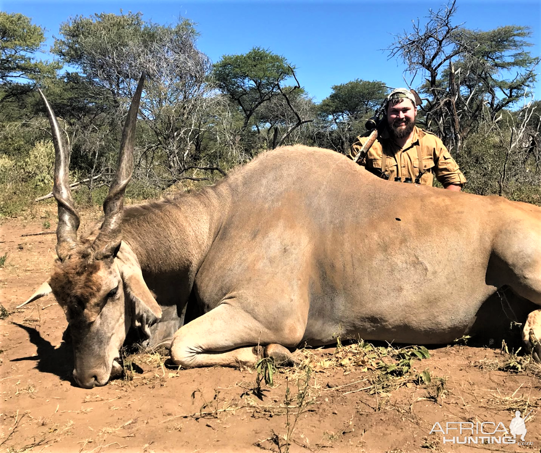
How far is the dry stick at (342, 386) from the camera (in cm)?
317.2
